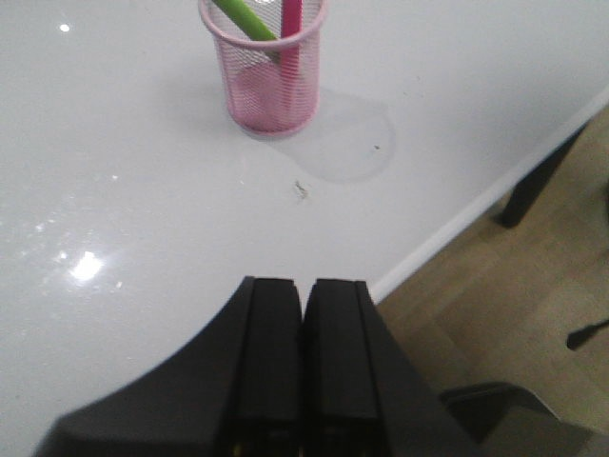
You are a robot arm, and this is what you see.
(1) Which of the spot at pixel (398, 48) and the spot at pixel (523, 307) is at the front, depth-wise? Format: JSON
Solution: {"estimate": "spot at pixel (398, 48)"}
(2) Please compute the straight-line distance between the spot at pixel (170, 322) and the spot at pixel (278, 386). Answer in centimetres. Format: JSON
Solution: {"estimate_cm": 25.4}
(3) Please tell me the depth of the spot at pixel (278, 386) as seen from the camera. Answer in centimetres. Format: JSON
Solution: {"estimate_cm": 7.8}
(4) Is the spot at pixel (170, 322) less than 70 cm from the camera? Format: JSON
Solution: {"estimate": true}
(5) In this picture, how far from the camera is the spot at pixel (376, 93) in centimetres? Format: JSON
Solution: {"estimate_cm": 41.1}
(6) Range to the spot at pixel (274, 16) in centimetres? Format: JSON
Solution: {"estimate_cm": 36.7}
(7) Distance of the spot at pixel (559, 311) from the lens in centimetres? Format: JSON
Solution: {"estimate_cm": 107.6}
